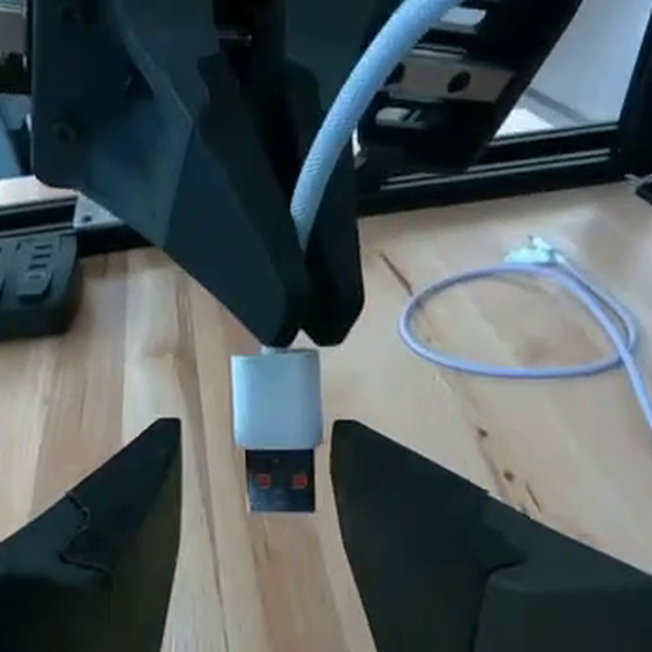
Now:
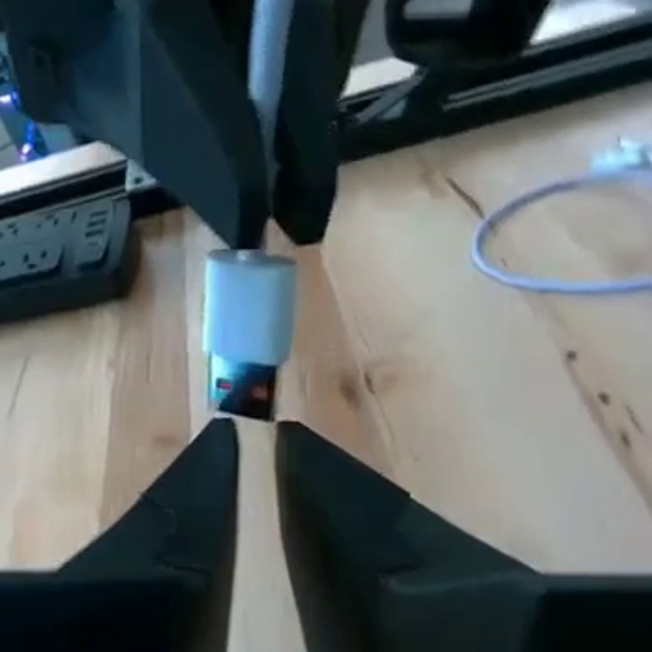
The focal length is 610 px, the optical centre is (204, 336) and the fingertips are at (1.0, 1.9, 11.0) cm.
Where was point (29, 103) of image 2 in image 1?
[44, 168]
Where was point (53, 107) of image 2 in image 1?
[68, 175]
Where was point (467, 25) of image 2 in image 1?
[425, 136]
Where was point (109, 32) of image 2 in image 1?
[132, 115]
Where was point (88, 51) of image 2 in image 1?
[109, 129]
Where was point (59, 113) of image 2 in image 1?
[71, 180]
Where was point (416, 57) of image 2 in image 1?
[377, 152]
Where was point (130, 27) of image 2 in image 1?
[168, 124]
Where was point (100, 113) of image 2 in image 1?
[120, 191]
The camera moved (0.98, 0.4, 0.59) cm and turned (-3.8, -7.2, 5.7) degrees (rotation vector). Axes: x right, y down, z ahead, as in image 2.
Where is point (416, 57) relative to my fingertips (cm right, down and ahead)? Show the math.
In image 1: (377, 152)
Lens distortion: small
With the camera's turn undone = (377, 152) rotated by (3.8, 7.2, -5.7) degrees = (446, 76)
Parallax in x = 446 - 416 = 30 px
Pixels from centre = 446 - 204 = 242 px
Depth = (focal length * move right - pixels from centre * move ahead) / parallax = (610 * 0.98 - 242 * 0.59) / 30 = (597.8 - 142.78) / 30 = 455.02 / 30 = 15.2 cm
Right of the camera = (x - centre x) * depth / focal length = (416 - 204) * 15.2 / 610 = 5.3 cm
Down from the camera = (y - centre y) * depth / focal length = (57 - 336) * 15.2 / 610 = -7.0 cm
From the fingertips = (right, down, depth) - fingertips = (5.3, -7.0, 15.2) - (1.0, 1.9, 11.0) = (4.3, -8.9, 4.2) cm
Would the fingertips close on that exact spot? no
